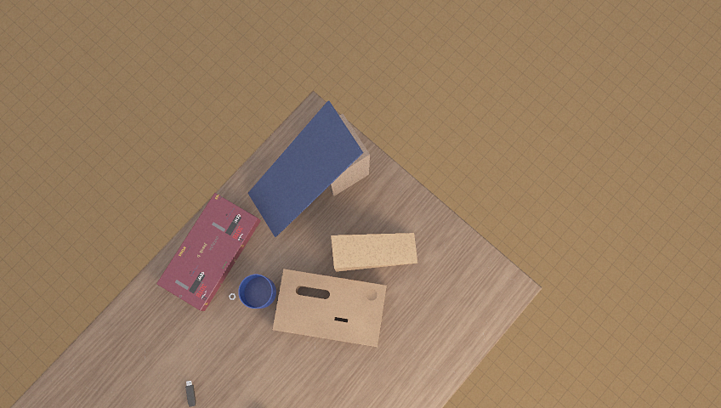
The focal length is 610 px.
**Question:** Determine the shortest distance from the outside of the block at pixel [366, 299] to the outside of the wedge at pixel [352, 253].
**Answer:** Roughly 1.0 cm.

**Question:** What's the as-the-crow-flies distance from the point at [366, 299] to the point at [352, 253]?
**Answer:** Roughly 7.7 cm.

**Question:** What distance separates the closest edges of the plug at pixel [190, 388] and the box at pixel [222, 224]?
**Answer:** Roughly 10.8 cm.

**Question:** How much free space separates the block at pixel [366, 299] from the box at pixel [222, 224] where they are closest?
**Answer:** Roughly 7.7 cm.

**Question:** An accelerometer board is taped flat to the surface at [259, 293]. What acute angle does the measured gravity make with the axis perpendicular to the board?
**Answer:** Roughly 0°.

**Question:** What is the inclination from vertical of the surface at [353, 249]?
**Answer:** Roughly 60°.

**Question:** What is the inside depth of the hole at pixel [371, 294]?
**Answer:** Roughly 0.4 cm.

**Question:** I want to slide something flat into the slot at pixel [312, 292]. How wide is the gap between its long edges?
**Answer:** Roughly 1.4 cm.

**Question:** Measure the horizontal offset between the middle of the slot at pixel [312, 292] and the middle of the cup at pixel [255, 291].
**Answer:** Roughly 8.6 cm.

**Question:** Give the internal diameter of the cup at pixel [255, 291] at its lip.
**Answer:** Roughly 4.9 cm.

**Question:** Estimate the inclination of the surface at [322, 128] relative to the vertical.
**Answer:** Roughly 41°.

